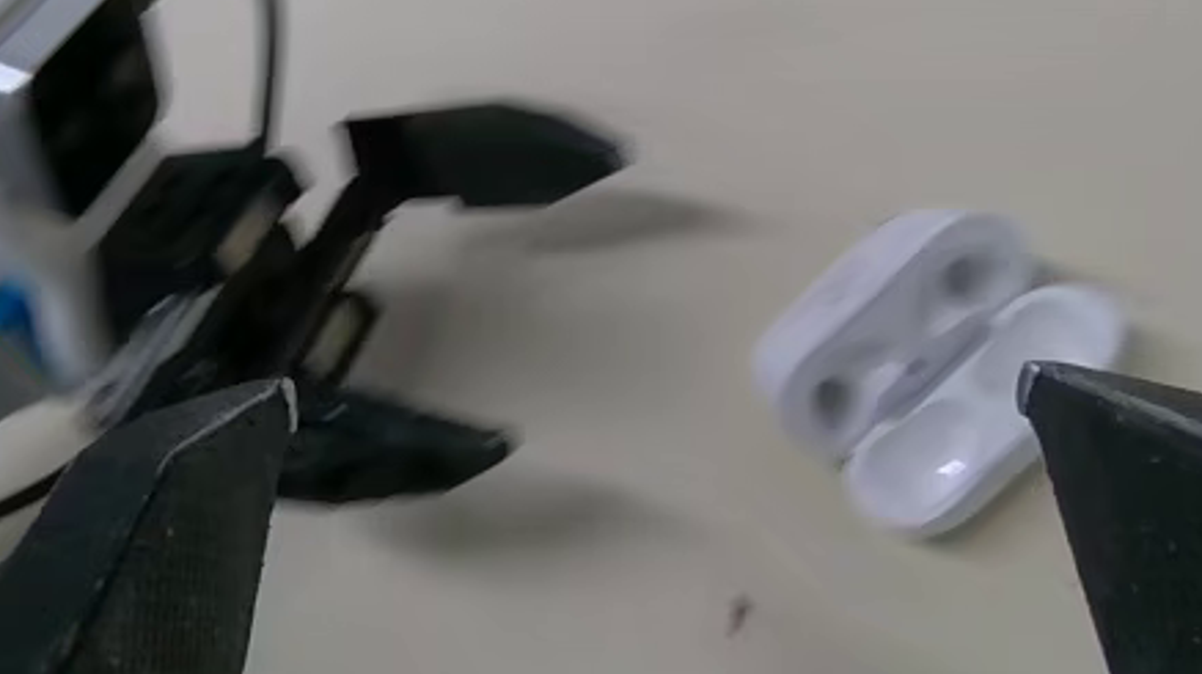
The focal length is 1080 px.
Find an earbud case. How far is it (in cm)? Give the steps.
Pixel: (895, 359)
Endpoints: (836, 460), (1034, 262)
Size in pixels = √((1034 − 836)² + (460 − 262)²) = 280 px
Physical size ≈ 5.2 cm
Distance = focal length × physical size / size in pixels = 1080 × 5.2 / 280 = 20.1 cm
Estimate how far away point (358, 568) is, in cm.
26.1
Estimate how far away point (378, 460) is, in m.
0.210
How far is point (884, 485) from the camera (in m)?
0.191
